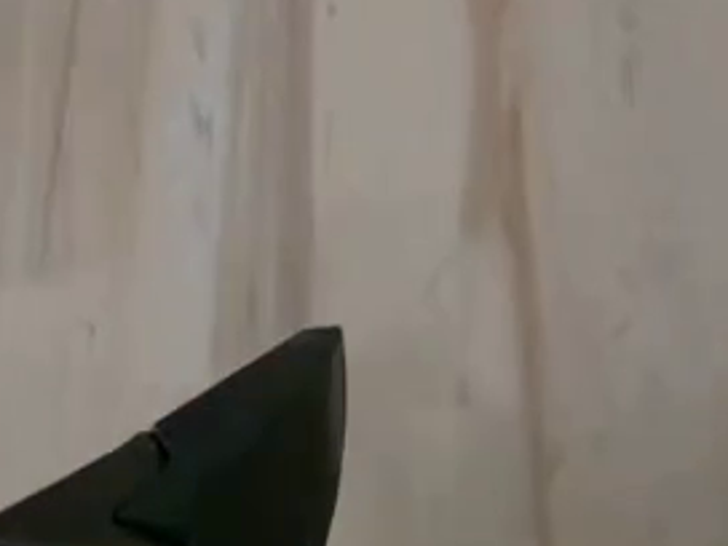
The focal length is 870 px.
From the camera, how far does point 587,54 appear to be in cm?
16.9

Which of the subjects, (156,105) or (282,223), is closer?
(282,223)

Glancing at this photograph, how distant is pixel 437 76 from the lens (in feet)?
0.599

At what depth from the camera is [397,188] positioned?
0.590 feet

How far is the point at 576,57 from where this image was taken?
0.556ft

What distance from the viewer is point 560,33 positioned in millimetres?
173

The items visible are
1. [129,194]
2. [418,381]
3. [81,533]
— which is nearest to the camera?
[81,533]

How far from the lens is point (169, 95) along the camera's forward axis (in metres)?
0.214

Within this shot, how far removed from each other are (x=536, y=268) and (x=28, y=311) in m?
0.123

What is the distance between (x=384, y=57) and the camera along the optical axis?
19.0cm

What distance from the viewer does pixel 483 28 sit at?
0.594ft

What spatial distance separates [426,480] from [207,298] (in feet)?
0.210

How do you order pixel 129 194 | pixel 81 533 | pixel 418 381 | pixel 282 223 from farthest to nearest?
pixel 129 194 → pixel 282 223 → pixel 418 381 → pixel 81 533

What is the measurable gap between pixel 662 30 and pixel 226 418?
0.125m

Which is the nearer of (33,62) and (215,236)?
(215,236)

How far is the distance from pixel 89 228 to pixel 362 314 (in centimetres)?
7.7

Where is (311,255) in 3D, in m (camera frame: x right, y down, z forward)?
(-0.010, -0.004, 0.185)

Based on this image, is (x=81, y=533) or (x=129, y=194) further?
(x=129, y=194)

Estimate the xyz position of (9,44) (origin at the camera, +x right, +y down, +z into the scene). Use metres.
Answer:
(-0.096, -0.063, 0.244)

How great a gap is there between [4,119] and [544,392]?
163 mm

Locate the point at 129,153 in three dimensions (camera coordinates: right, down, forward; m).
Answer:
(-0.056, -0.029, 0.214)

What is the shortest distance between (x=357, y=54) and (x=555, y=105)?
0.049 m

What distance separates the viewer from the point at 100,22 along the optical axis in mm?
231
